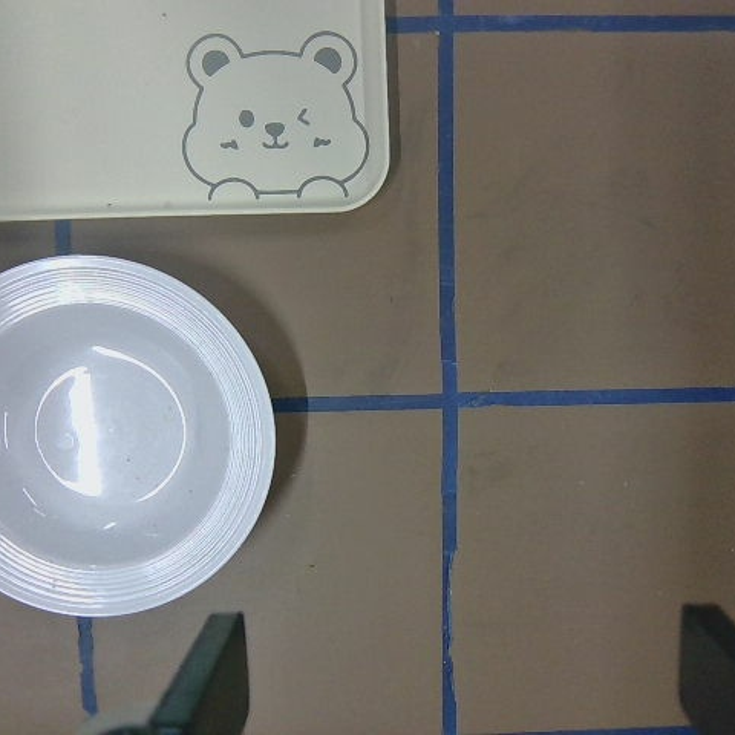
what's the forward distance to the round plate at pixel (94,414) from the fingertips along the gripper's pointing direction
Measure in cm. about 29.5 cm
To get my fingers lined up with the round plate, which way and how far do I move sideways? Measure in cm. 21.2 cm left
